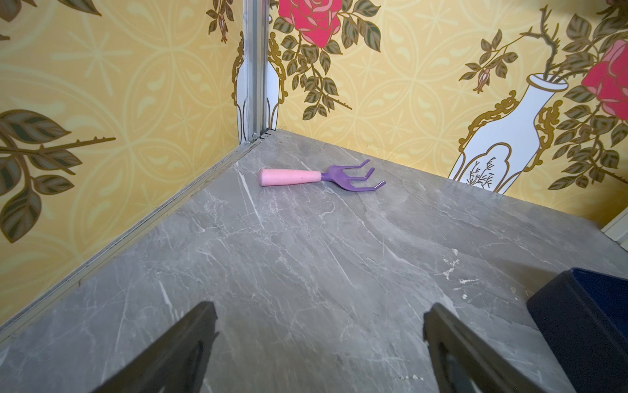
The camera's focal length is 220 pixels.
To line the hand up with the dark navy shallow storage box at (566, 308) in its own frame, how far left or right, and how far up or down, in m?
Right by 0.246 meters / down by 0.106 meters.

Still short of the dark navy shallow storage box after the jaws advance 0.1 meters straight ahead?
No.

